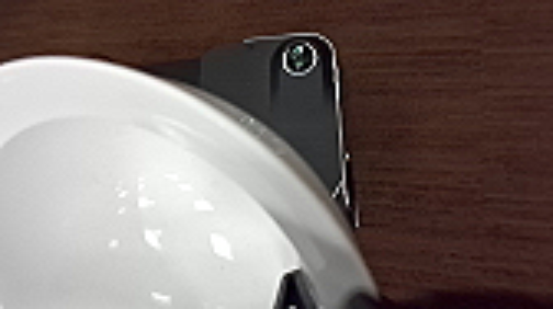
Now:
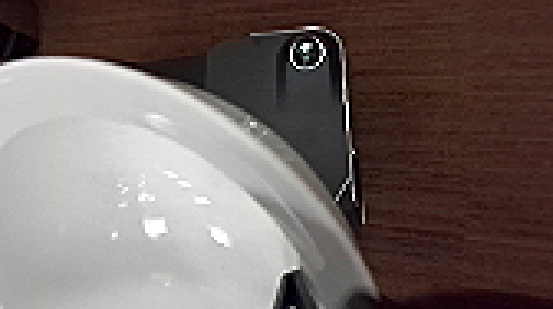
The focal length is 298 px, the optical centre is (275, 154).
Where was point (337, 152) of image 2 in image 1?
[330, 156]
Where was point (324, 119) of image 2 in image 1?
[317, 123]
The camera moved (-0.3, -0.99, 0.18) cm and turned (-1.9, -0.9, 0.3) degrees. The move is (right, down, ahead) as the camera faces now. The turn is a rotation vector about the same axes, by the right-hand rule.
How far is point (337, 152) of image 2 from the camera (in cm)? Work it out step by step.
Same point in image 1: (330, 156)
Lens distortion: small
Corrected for the turn = (330, 156) rotated by (1.9, 0.9, -0.3) degrees = (335, 146)
Parallax in y = 146 - 152 = -6 px, too small to triangulate
Depth: about 43.5 cm
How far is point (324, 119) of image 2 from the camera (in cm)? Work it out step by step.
Same point in image 1: (317, 123)
Lens distortion: small
Corrected for the turn = (317, 123) rotated by (1.9, 0.9, -0.3) degrees = (322, 113)
Parallax in y = 113 - 119 = -6 px, too small to triangulate
Depth: about 44.4 cm
